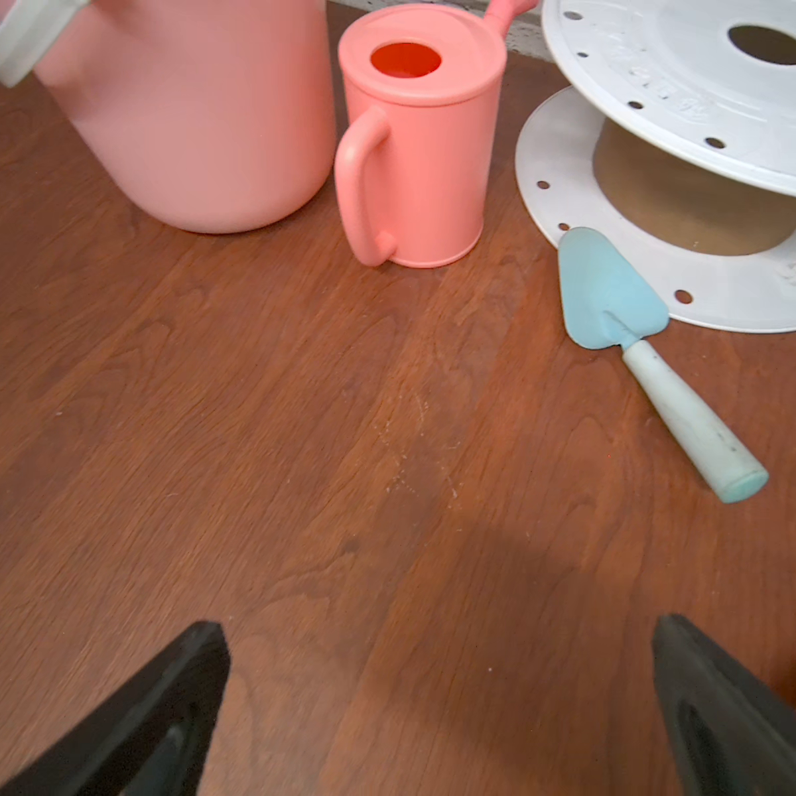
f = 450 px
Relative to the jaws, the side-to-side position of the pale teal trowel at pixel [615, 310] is 4.5 inches right.
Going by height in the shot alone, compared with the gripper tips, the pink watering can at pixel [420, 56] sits higher.
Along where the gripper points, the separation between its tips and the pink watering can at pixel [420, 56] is 9.9 inches.
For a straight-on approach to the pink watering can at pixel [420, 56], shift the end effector 0.6 inches left and 5.3 inches up.
